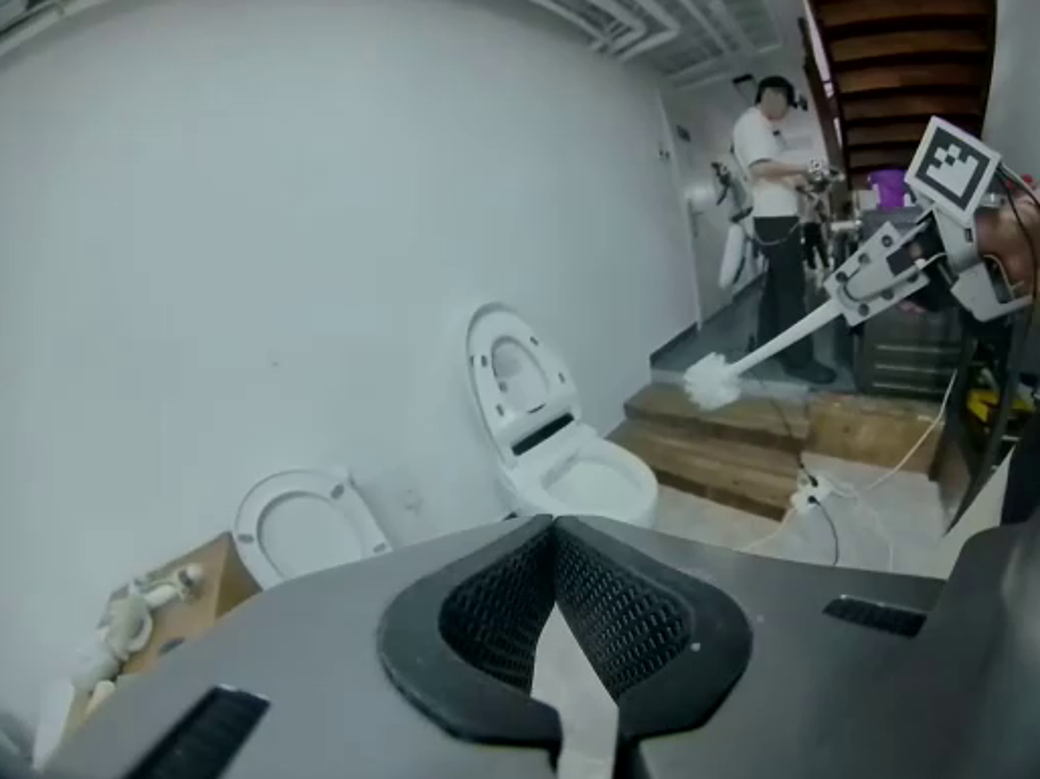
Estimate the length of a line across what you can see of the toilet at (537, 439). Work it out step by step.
Physical size ≈ 42.8 cm
Opposite edges: (497, 471), (580, 406)
Size in the image = √((580 - 497)² + (471 - 406)²) = 105 px
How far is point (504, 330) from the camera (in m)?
1.171
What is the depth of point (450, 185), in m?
1.064
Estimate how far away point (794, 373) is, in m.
1.468
